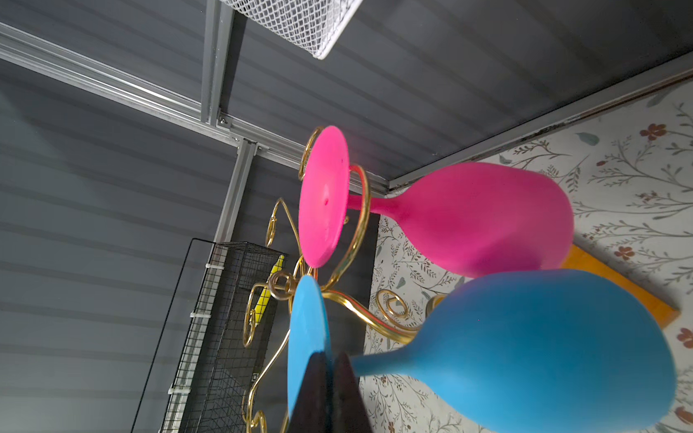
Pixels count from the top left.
How far into the scene is the point at (x=579, y=145), counting from the camera?

The depth is 37.3 centimetres.

The point at (x=650, y=25) from the point at (x=437, y=157), distance?

The distance is about 34.5 centimetres.

how far between the point at (x=245, y=258) and the point at (x=256, y=36)

Straight line: 39.2 centimetres.

What's the distance from my viewpoint to the point at (x=650, y=25)?

The camera is 30.3 centimetres from the point at (x=650, y=25).

how much behind the point at (x=525, y=15) is the point at (x=437, y=157)

About 31.0 centimetres further away.

